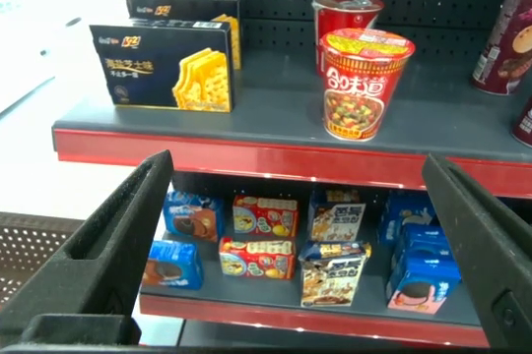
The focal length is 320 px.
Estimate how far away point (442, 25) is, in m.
0.54
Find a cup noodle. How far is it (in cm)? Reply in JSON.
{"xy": [363, 81], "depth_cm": 31.2}
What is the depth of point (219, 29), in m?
0.36
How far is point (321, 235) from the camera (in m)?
0.67
